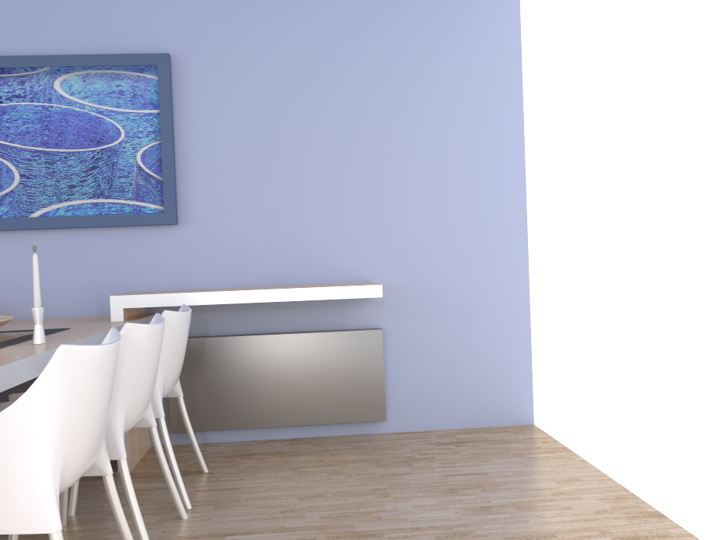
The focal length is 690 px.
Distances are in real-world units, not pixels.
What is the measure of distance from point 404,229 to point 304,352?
0.87 meters

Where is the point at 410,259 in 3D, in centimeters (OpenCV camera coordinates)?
(28, -6, 383)

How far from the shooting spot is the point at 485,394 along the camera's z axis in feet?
12.7

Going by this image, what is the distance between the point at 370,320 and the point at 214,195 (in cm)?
109

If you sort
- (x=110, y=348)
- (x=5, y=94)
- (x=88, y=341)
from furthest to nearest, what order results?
(x=5, y=94) → (x=88, y=341) → (x=110, y=348)

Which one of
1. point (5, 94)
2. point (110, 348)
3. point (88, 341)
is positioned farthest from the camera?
point (5, 94)

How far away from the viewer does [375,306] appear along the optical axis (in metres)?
3.82

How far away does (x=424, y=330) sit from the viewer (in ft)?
12.6

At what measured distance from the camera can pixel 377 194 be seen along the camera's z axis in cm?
381

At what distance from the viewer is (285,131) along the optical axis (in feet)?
12.4

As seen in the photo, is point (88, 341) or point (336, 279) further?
point (336, 279)

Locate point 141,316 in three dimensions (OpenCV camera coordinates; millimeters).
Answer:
(-1131, 239, 3553)

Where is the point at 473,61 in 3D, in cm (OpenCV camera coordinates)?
(63, -115, 385)

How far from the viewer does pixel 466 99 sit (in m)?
3.85

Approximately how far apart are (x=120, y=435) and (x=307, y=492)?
38.7 inches

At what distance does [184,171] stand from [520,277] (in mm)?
1942

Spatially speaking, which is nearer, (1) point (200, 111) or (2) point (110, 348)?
(2) point (110, 348)

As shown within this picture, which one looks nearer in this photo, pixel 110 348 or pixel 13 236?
pixel 110 348

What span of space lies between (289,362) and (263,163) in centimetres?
109

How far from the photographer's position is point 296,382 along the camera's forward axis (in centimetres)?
370

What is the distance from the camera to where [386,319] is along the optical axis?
3819mm

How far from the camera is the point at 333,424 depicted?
12.5 feet

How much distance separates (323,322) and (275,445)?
0.70 meters
